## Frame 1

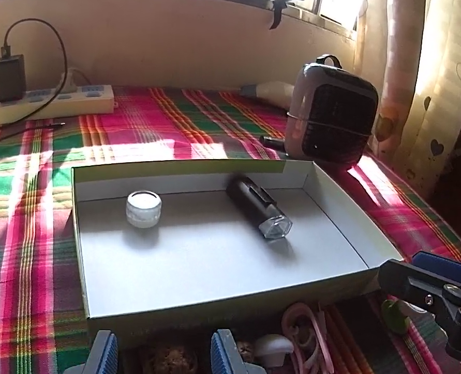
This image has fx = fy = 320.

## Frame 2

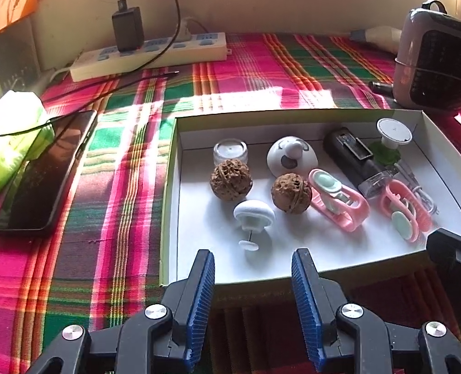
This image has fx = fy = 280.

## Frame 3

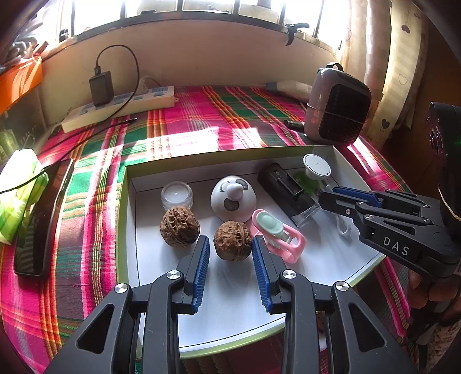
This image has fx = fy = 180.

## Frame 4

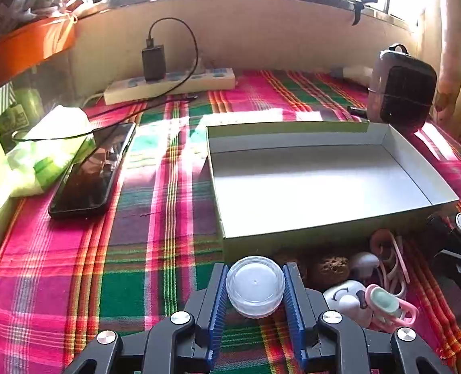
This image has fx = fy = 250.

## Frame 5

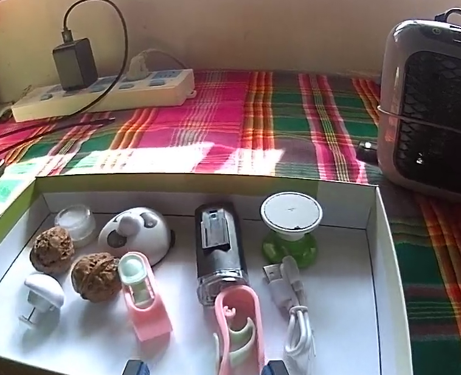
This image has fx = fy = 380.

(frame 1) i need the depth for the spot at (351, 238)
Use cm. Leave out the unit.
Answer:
29
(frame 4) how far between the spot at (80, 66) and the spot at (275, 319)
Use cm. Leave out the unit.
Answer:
62
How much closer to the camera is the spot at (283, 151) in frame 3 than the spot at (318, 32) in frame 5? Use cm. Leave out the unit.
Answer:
32
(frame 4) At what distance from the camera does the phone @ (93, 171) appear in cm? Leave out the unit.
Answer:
25
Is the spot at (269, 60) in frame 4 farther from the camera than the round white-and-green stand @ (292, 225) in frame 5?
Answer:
yes
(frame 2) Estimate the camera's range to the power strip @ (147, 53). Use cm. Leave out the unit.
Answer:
38
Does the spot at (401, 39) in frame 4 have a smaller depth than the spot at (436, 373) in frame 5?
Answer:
no
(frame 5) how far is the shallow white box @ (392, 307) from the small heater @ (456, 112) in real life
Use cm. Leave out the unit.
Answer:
15
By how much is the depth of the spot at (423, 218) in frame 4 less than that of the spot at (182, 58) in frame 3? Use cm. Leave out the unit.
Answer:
15
